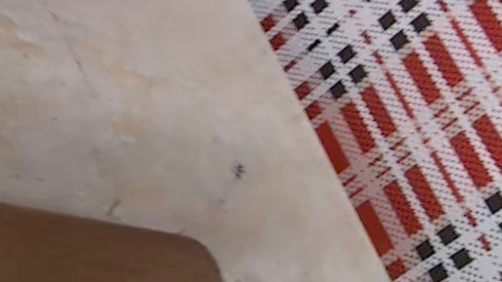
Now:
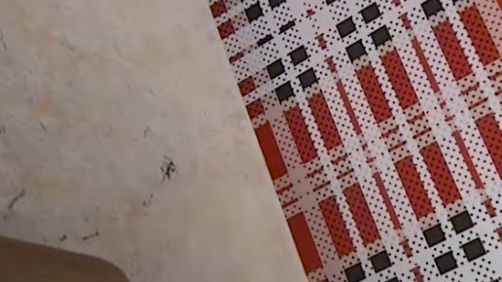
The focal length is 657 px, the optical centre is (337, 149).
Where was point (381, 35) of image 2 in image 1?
[421, 22]
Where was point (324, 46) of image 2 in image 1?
[369, 41]
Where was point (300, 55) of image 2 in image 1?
[348, 54]
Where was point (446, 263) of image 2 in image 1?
out of view
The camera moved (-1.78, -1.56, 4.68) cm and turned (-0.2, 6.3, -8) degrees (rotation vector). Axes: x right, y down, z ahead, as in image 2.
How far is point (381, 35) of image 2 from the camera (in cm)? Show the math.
Same point in image 1: (421, 22)
Lens distortion: small, but non-square pixels can throw off triangulation
Depth by eye ≈ 78.6 cm
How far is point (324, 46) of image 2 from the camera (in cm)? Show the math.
Same point in image 1: (369, 41)
Lens distortion: small, but non-square pixels can throw off triangulation
Depth by eye ≈ 80.6 cm
